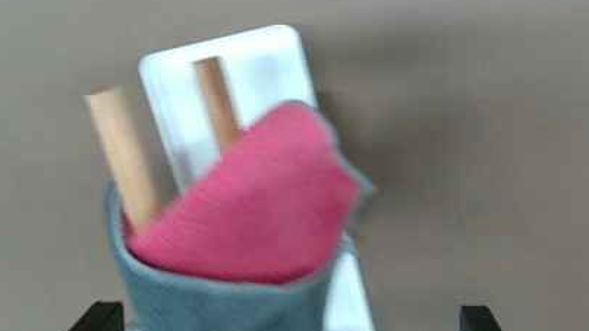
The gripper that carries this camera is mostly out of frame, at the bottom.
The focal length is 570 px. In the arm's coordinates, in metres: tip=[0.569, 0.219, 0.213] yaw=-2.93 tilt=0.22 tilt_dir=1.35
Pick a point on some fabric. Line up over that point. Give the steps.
Fabric: pixel (226, 289)
Where the gripper would land: (335, 142)
Error right in the image ~ -0.045 m
Error up in the image ~ -0.049 m
Image right, in the arm's axes = (cos(yaw), sin(yaw)) = (cos(-2.93), sin(-2.93)) = (-0.978, -0.210)
Image up, in the arm's axes = (-sin(yaw), cos(yaw)) = (0.210, -0.978)
Move = error right * image right + error up * image up = -0.045 * (-0.978, -0.210) + (-0.049) * (0.210, -0.978) = (0.034, 0.057) m
New position = tip + move = (0.569, 0.219) + (0.034, 0.057) = (0.603, 0.276) m
Length of the move = sqrt(0.034**2 + 0.057**2) = 0.066 m
Lined up to begin with (within 0.02 m)? 0.066 >= 0.02, so no
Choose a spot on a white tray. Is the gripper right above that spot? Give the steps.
White tray: pixel (264, 65)
Where the gripper would land: (335, 142)
Error right in the image ~ -0.051 m
Error up in the image ~ 0.025 m
Image right, in the arm's axes = (cos(yaw), sin(yaw)) = (cos(-2.93), sin(-2.93)) = (-0.978, -0.210)
Image up, in the arm's axes = (-sin(yaw), cos(yaw)) = (0.210, -0.978)
Move = error right * image right + error up * image up = -0.051 * (-0.978, -0.210) + 0.025 * (0.210, -0.978) = (0.055, -0.014) m
New position = tip + move = (0.569, 0.219) + (0.055, -0.014) = (0.624, 0.205) m
Length of the move = sqrt(0.055**2 + (-0.014)**2) = 0.057 m
Lined up (within 0.02 m)? 0.057 >= 0.02, so no
